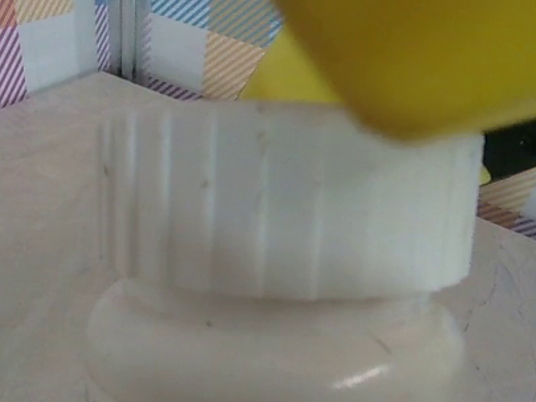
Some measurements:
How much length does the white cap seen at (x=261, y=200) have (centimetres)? Approx. 4.0 centimetres
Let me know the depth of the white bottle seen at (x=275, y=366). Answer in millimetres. Approx. 48 millimetres
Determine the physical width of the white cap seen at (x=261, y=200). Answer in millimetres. Approx. 17 millimetres
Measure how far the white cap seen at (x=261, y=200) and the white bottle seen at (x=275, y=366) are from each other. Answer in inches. Approx. 0.6 inches
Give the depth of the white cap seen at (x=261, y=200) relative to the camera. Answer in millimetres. Approx. 46 millimetres
